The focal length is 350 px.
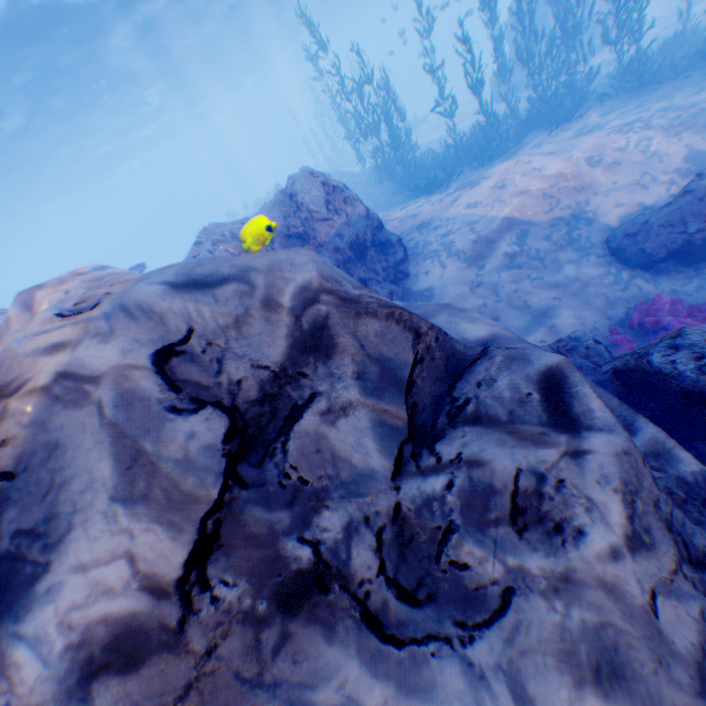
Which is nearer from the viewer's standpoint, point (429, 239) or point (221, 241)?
point (221, 241)

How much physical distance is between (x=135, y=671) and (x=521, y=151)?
16558mm

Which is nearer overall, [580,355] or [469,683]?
[469,683]

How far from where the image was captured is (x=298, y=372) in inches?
87.0

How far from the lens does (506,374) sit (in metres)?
2.51

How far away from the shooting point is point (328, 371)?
2.21 meters

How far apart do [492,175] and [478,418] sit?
32.0 feet

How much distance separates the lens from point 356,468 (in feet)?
6.65

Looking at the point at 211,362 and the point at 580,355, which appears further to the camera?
the point at 580,355

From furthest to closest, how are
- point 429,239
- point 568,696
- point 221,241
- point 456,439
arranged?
point 429,239 → point 221,241 → point 456,439 → point 568,696

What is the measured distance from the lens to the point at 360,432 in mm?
2096

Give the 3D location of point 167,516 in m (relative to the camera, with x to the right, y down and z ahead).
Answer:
(-0.88, 0.77, 1.66)

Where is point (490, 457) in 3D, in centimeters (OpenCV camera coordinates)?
(80, 61, 207)

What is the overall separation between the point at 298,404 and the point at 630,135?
1207 cm

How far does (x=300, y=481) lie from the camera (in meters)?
1.98

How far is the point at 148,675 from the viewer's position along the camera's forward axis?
4.53 ft

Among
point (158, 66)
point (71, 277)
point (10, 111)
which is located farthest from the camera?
point (158, 66)

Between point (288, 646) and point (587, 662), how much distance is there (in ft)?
4.29

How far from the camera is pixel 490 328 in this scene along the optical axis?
4961 mm

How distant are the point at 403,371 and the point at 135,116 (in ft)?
135

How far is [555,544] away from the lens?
181cm

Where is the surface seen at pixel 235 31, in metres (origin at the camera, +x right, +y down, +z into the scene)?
(-9.09, -24.88, 27.31)

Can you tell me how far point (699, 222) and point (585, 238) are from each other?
191 centimetres
